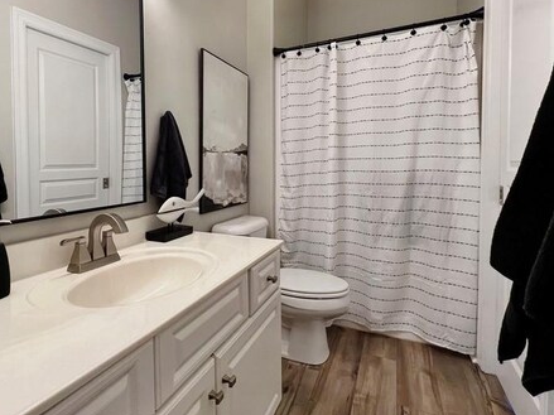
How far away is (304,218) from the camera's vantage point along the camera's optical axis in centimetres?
227

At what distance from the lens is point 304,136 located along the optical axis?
2.21 meters

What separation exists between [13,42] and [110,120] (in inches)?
14.7

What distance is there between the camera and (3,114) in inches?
31.8

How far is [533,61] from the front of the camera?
131cm

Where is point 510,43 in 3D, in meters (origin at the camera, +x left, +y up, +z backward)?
(-1.04, 0.75, -1.55)

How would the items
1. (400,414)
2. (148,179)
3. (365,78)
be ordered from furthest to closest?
(365,78) → (400,414) → (148,179)

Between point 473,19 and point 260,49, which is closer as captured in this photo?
point 473,19

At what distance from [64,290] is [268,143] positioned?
164 centimetres

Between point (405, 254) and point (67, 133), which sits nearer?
point (67, 133)

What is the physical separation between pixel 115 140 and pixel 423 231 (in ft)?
5.72

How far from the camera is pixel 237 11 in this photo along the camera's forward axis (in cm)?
202

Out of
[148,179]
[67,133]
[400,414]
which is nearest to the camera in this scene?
[67,133]

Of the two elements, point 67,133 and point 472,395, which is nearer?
point 67,133

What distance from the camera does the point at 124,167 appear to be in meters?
1.22

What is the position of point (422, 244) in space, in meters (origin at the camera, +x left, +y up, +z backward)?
(-0.83, -0.20, -2.07)

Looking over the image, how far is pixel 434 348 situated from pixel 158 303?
1.91 metres

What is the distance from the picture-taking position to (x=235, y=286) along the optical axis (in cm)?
101

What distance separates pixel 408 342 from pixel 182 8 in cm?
228

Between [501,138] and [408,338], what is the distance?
50.4 inches

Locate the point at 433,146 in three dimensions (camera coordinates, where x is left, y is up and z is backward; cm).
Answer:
(-87, 36, -196)

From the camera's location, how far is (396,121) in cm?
201

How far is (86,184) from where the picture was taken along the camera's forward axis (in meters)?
1.08
